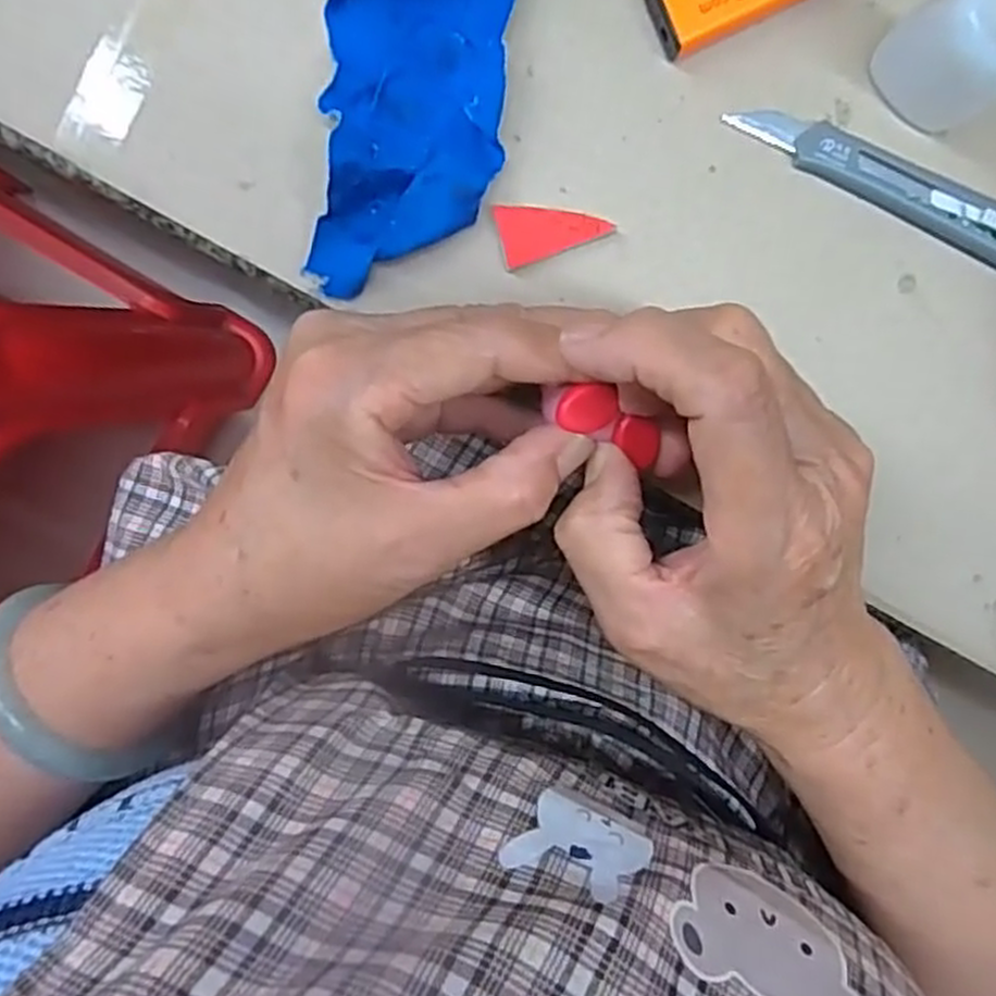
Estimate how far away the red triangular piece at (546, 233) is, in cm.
24.7
